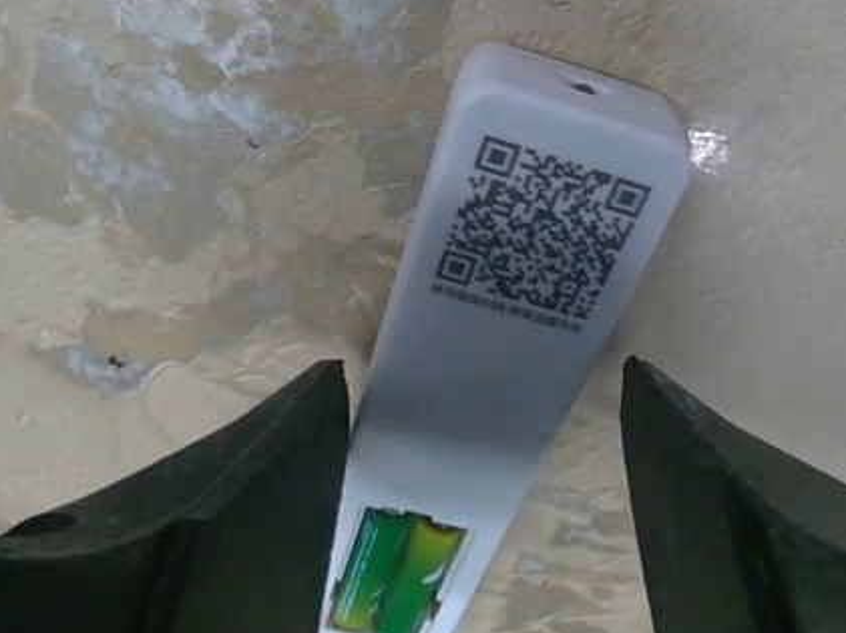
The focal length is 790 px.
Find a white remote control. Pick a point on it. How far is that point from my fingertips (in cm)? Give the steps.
Where the fingertips would meet: at (482, 378), depth ~ 14.9 cm
White remote control: at (557, 181), depth ~ 11.2 cm
Ahead = object depth - fingertip depth = 11.2 - 14.9 = -3.7 cm
Right of the fingertips ~ 1.1 cm
Down from the fingertips ~ -3.2 cm
Distance = sqrt(ahead**2 + right**2 + down**2) = sqrt((-3.7)**2 + 1.1**2 + (-3.2)**2) = 5.0 cm
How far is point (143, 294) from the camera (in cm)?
15.3
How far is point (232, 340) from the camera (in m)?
0.159
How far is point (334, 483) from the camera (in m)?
0.135
